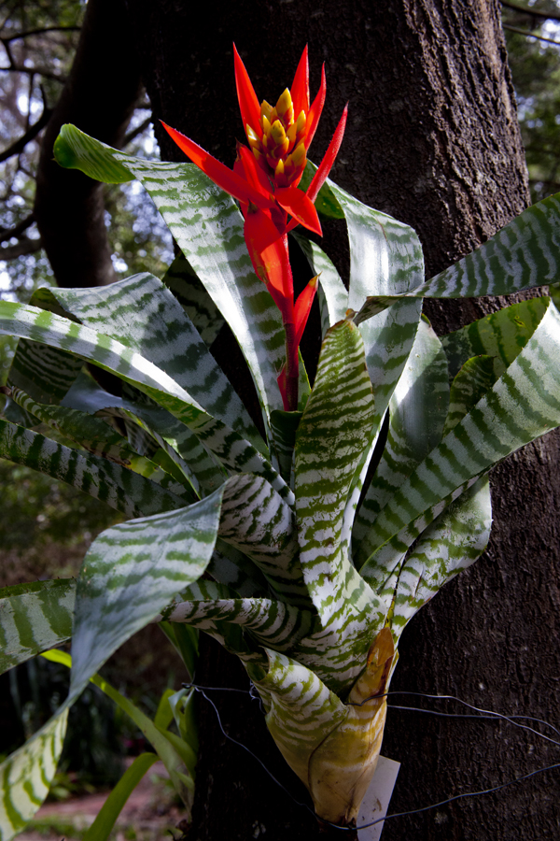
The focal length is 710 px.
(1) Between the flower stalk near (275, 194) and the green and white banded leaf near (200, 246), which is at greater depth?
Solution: the green and white banded leaf
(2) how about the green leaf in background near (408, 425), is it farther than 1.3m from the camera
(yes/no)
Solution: no
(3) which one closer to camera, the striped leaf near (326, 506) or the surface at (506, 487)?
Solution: the striped leaf near (326, 506)
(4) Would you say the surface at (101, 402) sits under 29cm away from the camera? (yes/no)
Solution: no
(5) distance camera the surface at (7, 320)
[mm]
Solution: 439mm
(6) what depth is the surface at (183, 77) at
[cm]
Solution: 83.9cm
